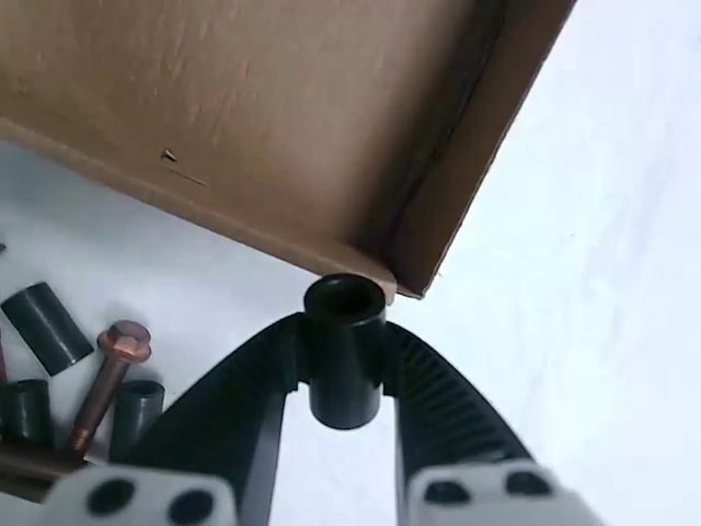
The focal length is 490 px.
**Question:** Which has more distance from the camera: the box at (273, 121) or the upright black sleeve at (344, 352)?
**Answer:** box

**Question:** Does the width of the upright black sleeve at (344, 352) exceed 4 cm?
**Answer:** no

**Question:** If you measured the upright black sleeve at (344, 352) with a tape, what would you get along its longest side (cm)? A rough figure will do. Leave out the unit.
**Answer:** 4

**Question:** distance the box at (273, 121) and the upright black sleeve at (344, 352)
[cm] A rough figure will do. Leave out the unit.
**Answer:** 10

